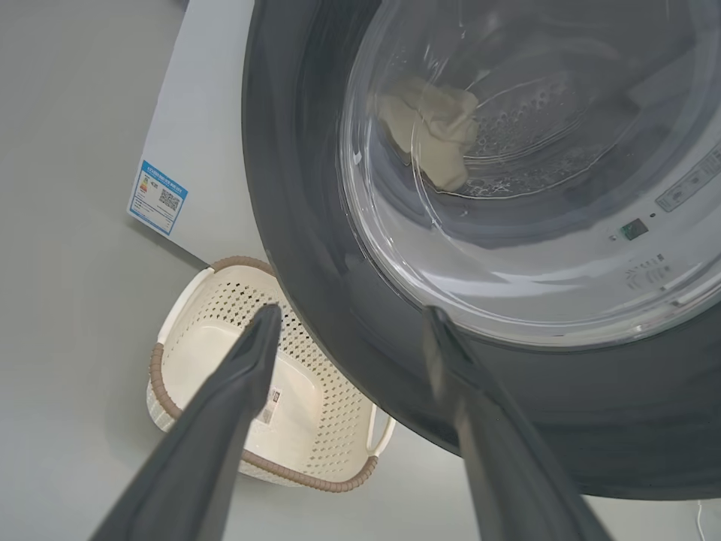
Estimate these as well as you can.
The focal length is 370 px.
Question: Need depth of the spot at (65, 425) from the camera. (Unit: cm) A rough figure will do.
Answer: about 40 cm

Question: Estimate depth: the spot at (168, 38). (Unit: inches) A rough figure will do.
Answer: about 34 in

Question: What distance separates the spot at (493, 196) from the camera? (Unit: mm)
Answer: about 455 mm

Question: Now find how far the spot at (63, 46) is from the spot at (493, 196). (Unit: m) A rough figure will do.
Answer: about 0.85 m

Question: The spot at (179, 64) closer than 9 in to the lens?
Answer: nope

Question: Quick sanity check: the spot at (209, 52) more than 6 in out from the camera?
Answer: yep

